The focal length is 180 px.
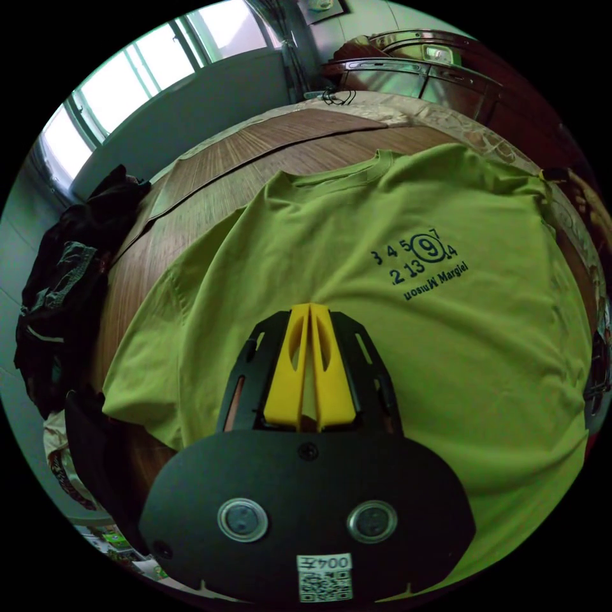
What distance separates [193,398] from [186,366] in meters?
0.033

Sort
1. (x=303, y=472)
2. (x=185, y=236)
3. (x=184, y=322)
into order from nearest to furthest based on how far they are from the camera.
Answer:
(x=303, y=472) < (x=184, y=322) < (x=185, y=236)

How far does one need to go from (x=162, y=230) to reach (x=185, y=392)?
420 mm

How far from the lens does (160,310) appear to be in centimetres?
17.9

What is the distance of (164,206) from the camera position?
400 millimetres

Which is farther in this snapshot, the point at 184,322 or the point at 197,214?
the point at 197,214

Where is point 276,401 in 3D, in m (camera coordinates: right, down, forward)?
(-0.012, 0.035, 0.066)

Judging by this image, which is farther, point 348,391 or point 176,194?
point 176,194

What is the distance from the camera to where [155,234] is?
0.341m

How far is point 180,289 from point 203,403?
0.481ft

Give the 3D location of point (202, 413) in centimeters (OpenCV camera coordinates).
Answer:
(-9.8, 9.4, 13.5)

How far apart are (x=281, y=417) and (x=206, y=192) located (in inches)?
20.06

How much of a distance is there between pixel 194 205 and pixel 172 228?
78mm

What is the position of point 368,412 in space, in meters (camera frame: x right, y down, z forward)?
(0.024, 0.040, 0.062)

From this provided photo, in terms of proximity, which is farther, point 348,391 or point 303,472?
point 348,391

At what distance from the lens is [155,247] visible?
31.1 centimetres

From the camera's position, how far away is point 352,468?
4.1cm

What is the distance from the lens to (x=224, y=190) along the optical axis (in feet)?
1.091

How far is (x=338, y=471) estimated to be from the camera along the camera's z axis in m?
0.041

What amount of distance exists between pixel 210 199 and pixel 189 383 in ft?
1.288

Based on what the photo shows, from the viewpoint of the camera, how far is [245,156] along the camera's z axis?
0.398 meters

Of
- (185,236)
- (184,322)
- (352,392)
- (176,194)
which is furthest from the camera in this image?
(176,194)

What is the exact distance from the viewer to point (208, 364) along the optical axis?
16.0 cm
